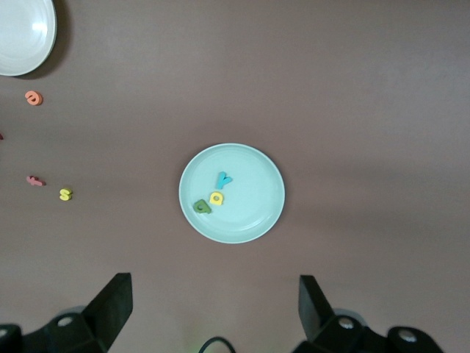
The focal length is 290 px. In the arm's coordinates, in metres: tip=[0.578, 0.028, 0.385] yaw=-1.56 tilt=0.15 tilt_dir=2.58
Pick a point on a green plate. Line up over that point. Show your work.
Green plate: pixel (231, 193)
Spot straight below the gripper: (245, 160)
Gap right in the picture ~ -0.027 m
Gap up in the picture ~ -0.066 m
Picture right, in the arm's axes = (cos(yaw), sin(yaw)) = (cos(-1.56), sin(-1.56)) = (0.011, -1.000)
Picture up, in the arm's axes = (-sin(yaw), cos(yaw)) = (1.000, 0.011)
Move = gap right * picture right + gap up * picture up = -0.027 * (0.011, -1.000) + (-0.066) * (1.000, 0.011) = (-0.066, 0.026) m
Target = tip + move = (0.578, 0.028) + (-0.066, 0.026) = (0.512, 0.054) m
Distance to move = sqrt((-0.066)**2 + 0.026**2) = 0.071 m
Lined up before the move (within 0.02 m)? 0.071 >= 0.02, so no
